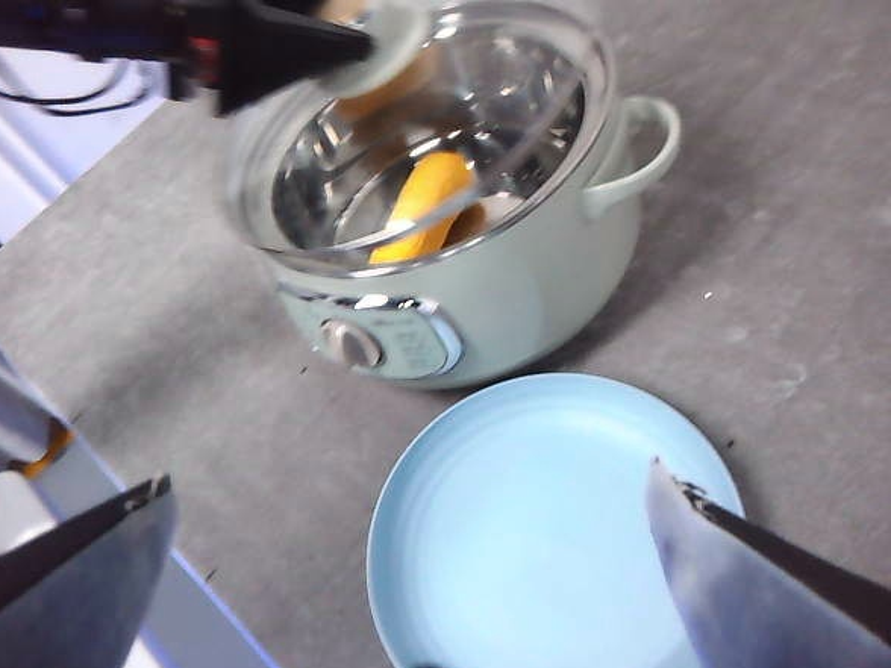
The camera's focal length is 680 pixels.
1. How much must you move, and which ways, to put your fingers on the corn at x=425, y=205?
Right 0.5 cm, then up 0.5 cm, then forward 34.5 cm
